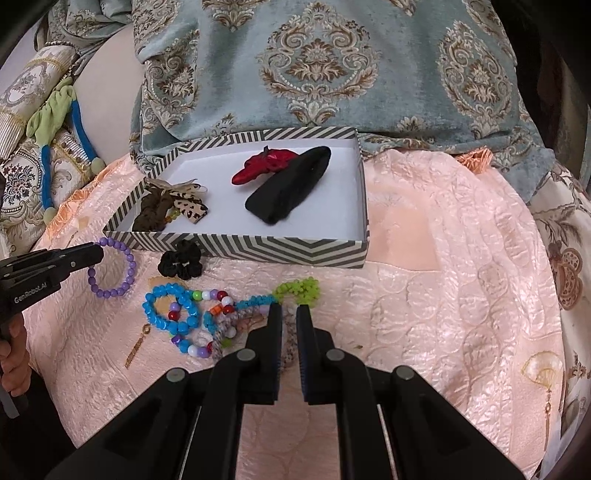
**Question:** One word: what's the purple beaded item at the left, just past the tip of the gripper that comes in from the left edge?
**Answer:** Bracelet

**Question:** Would you say the surface at (381,249) lies more than 8.7 cm from where the camera is? True or false?
**Answer:** true

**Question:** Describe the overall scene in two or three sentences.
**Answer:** A black two-jaw gripper points at a shiny pink cloth with a striped-rim tray holding fabric hair accessories. Colorful beaded items and a black scrunchie lie in front of the tray, and a patterned blue-grey fabric is draped behind it. Another black gripper and part of a hand come in from the left.

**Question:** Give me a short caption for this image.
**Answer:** Robot gripper facing hair accessories and beaded bracelets

**Question:** For the surface at (457,302) and the surface at (394,425), which is farther from the camera?
**Answer:** surface at (457,302)

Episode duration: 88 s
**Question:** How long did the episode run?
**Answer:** The episode ran for 88 seconds.

**Question:** Depth reading at the pink cloth at (443,277)? Answer in cm.
**Answer:** 16.7

